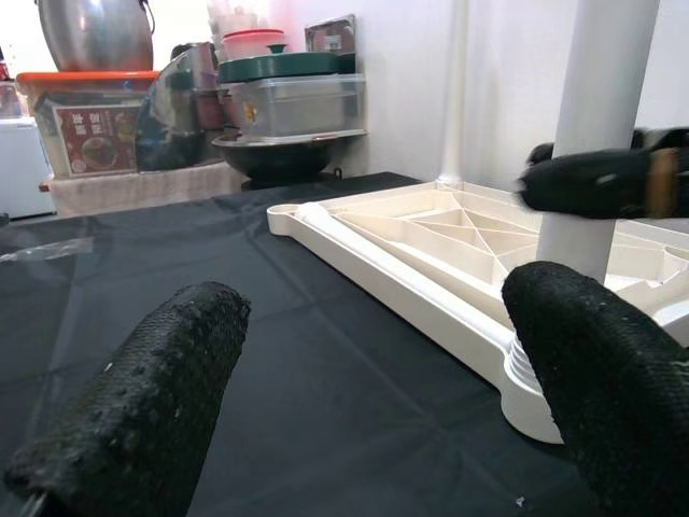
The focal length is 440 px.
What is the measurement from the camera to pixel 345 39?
1.147 m

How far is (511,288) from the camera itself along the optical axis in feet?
0.325

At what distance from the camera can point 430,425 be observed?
28.4 cm

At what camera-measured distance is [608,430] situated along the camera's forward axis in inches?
2.71

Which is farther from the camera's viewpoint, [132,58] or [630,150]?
[132,58]

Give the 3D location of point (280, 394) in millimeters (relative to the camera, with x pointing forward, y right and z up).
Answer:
(323, -52, -106)

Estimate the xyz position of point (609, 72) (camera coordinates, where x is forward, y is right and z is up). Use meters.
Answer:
(0.208, 0.122, 0.084)

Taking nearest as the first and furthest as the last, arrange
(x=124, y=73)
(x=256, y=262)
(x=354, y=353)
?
1. (x=354, y=353)
2. (x=256, y=262)
3. (x=124, y=73)

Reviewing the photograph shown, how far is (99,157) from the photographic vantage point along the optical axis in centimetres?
125.0

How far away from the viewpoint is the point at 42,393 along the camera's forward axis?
1.115ft

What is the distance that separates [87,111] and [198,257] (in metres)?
0.891

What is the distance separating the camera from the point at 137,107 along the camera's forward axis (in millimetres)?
1253

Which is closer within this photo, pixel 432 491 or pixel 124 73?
pixel 432 491

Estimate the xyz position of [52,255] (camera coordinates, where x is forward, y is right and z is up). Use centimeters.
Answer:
(63.0, -42.9, -0.7)

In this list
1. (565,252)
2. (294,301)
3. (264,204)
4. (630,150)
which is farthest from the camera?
(264,204)

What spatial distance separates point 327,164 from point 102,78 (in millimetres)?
651

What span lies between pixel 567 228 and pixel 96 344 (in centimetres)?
40.1

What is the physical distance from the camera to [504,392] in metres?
0.285

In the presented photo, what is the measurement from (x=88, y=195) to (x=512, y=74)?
1.131 metres

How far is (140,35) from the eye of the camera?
4.236 feet

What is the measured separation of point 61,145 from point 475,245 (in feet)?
3.937

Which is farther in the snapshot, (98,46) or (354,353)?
(98,46)

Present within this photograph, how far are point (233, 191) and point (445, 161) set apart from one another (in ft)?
2.567
